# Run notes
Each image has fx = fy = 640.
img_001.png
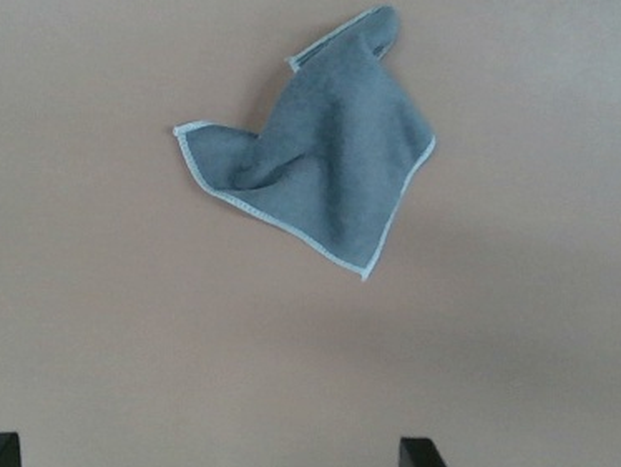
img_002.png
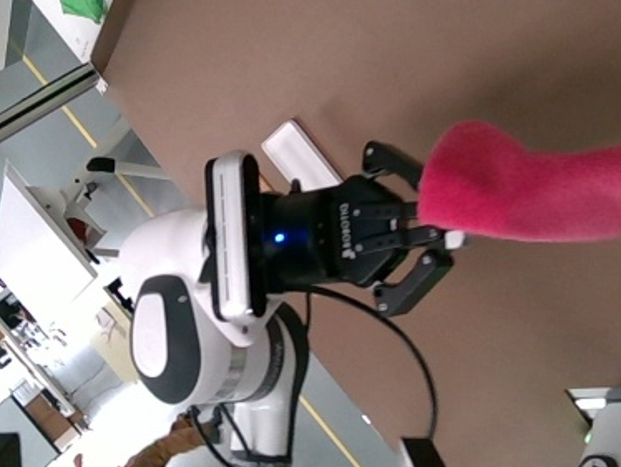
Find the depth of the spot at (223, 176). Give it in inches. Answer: Approximately 18 inches
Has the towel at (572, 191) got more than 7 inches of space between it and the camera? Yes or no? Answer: Yes
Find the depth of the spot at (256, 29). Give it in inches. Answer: Approximately 37 inches
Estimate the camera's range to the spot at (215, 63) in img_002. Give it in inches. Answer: Approximately 42 inches
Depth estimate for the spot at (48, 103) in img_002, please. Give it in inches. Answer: Approximately 50 inches
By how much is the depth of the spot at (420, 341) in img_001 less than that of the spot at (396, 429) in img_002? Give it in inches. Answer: 33 inches
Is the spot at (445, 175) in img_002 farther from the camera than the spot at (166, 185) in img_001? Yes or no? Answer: No
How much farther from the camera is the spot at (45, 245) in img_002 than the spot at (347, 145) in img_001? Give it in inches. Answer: 76 inches
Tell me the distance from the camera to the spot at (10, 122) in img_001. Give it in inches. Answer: Approximately 20 inches
